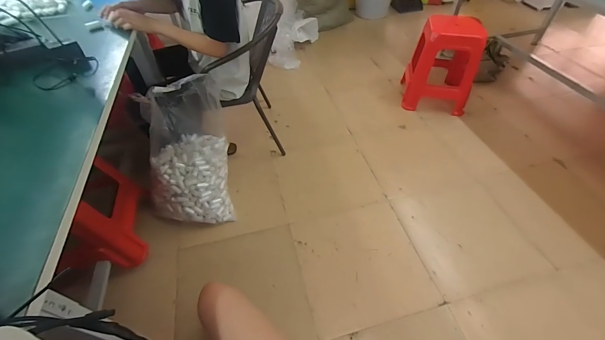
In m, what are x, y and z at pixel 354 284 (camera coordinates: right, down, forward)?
(0.204, 0.452, 1.108)

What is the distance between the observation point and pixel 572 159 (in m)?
1.513

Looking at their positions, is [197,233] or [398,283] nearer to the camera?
[398,283]

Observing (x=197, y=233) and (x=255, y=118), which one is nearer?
(x=197, y=233)

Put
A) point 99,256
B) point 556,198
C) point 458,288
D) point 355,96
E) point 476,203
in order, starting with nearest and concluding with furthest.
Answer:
1. point 99,256
2. point 458,288
3. point 476,203
4. point 556,198
5. point 355,96

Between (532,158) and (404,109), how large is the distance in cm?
77.7

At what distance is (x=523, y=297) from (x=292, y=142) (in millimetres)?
1267

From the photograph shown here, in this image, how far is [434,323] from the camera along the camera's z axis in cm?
101.1

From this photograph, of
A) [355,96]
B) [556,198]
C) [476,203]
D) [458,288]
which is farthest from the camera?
[355,96]

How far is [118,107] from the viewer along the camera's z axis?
124.5 cm

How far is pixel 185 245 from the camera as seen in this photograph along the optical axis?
46.39 inches

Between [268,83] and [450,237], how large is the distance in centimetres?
161.9

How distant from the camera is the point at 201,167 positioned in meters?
1.177

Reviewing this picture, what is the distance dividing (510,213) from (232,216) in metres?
1.253

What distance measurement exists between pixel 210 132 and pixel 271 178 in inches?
16.01

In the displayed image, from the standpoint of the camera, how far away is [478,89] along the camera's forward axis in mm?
2081

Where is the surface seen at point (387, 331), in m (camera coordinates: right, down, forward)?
(0.303, 0.577, 1.005)

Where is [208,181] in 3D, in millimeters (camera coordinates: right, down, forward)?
(-400, 50, 1192)

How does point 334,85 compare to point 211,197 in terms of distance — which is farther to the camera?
point 334,85

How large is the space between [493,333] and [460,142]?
98.5cm

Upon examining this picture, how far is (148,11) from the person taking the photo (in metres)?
1.098

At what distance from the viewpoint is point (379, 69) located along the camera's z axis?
226.7 centimetres

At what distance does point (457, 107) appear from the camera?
1.768 metres
